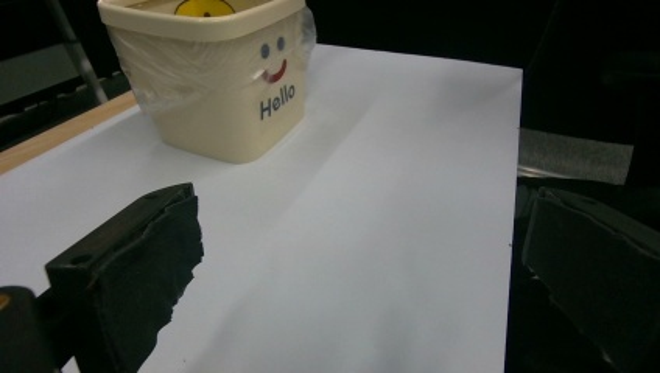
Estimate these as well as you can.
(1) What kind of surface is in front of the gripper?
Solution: A flat white tabletop
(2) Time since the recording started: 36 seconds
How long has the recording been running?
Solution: 36 seconds
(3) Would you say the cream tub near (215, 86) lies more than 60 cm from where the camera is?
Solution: Nope.
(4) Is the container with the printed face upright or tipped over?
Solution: Upright
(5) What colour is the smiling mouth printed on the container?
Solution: Red
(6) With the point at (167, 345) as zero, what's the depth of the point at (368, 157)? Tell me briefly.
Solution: 15.7 cm farther.
